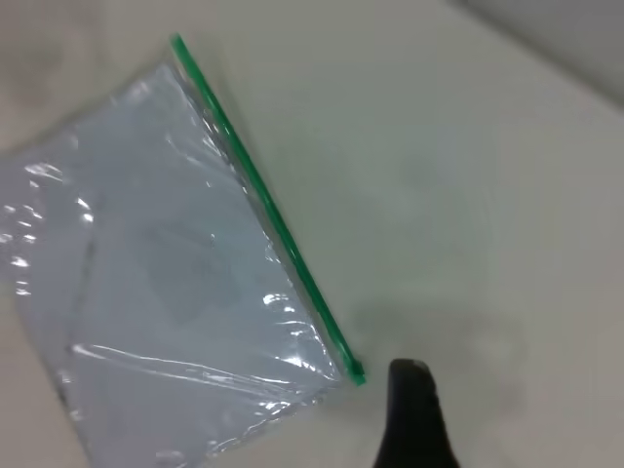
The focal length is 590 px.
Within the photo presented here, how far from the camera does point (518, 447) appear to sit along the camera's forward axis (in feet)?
1.592

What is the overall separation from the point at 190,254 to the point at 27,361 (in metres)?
0.161

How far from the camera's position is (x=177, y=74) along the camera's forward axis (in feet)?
1.718

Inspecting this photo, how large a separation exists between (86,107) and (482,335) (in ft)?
1.286

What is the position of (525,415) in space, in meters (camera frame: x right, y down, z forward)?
(0.178, 0.144, 0.488)

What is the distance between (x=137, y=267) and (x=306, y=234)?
0.147m

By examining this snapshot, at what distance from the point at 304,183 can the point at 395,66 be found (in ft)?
0.427

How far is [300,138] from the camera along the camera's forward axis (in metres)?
0.516

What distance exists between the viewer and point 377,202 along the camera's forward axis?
50.9 centimetres

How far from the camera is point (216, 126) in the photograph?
51.8cm

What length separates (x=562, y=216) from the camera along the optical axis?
1.654 feet

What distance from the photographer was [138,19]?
531 mm

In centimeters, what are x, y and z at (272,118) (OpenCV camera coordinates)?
(-3.0, -10.6, 51.8)

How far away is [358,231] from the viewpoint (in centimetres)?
50.7

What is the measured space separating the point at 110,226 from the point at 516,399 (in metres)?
0.369

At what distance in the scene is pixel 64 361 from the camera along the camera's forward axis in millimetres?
500

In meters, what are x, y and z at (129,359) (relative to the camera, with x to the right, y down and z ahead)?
(-0.148, 0.101, 0.499)

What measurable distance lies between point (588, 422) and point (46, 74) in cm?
54.6
